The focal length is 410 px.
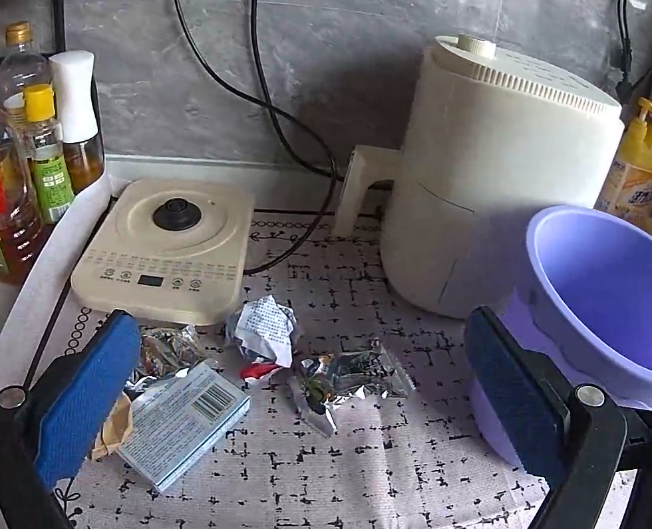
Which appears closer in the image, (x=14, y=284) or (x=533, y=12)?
(x=14, y=284)

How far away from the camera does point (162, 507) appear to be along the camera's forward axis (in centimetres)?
23.8

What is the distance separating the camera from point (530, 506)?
0.865 feet

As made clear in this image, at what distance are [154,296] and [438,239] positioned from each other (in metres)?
0.266

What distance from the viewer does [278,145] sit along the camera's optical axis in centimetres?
50.9

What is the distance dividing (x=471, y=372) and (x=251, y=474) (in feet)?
0.729

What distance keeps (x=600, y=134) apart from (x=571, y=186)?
0.053 m

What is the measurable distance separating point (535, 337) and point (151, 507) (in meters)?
0.283

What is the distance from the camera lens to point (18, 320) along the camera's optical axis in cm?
29.4

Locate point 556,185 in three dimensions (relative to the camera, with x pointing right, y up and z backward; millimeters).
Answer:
(199, 60, -306)

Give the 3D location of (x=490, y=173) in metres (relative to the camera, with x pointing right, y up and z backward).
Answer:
(0.136, 0.071, -0.311)

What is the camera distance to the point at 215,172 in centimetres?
51.1

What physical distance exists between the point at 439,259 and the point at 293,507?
0.821 feet

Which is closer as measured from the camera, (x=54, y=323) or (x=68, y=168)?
(x=54, y=323)

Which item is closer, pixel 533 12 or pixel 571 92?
pixel 571 92

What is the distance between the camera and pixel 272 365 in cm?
32.6

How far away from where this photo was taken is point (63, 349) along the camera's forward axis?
31.5 centimetres

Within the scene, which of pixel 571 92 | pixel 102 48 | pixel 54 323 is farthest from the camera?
pixel 102 48

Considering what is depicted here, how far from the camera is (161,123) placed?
1.540 ft

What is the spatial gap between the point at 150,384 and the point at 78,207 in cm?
25.8

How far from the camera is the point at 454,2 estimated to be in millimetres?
404

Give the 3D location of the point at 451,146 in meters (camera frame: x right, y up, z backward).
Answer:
(0.105, 0.095, -0.318)

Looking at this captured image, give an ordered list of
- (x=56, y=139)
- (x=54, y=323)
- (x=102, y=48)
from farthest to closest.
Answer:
(x=102, y=48), (x=56, y=139), (x=54, y=323)
